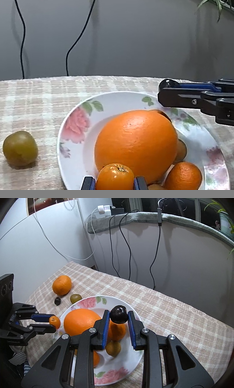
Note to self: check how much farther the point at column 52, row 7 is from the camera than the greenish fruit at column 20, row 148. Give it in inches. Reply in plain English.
Something like 9.1 inches.
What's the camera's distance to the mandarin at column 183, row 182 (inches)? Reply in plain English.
Depth: 6.1 inches.
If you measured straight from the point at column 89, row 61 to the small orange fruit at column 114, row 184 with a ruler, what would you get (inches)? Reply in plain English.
I'd say 16.9 inches.
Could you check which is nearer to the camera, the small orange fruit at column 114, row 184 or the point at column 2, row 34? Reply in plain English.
The small orange fruit at column 114, row 184 sits closer.
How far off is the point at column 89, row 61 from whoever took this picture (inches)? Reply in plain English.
Estimated at 19.9 inches.
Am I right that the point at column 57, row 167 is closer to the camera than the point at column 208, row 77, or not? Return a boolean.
true
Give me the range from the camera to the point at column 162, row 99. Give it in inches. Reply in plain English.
7.7 inches or so.
